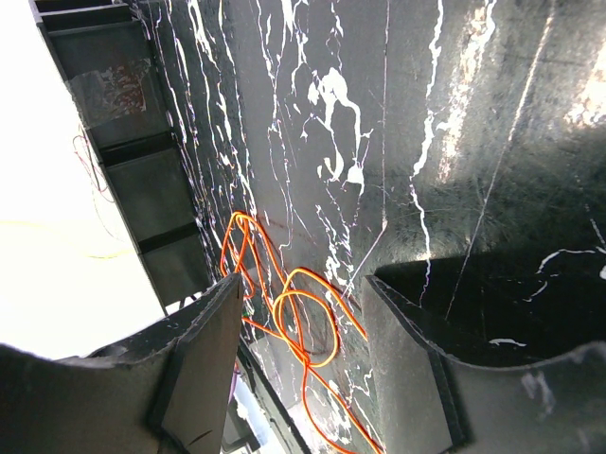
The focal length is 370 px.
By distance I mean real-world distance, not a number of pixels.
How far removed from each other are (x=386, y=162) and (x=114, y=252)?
782mm

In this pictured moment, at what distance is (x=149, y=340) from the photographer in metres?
0.081

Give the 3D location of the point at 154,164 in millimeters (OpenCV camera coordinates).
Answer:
(-160, -71, 390)

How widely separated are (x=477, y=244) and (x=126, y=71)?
0.342 meters

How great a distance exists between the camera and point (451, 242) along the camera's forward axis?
0.340 feet

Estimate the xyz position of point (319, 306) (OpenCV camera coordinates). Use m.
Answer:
(0.007, 0.043, 0.210)

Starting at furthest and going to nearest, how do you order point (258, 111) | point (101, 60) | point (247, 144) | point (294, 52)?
point (101, 60), point (247, 144), point (258, 111), point (294, 52)

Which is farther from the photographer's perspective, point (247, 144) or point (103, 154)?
point (103, 154)

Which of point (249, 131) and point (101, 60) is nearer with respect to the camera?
point (249, 131)

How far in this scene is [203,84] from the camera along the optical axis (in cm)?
24.3

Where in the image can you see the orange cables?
[303,323]

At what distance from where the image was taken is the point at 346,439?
0.862 feet

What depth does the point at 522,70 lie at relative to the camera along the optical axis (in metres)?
0.070

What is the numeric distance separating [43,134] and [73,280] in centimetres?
31.2

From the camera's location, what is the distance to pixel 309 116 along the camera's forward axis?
14.3 cm

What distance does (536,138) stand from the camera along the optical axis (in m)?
0.073

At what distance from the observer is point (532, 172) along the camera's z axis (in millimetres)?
76

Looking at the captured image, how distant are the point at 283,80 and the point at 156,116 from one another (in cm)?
26.4
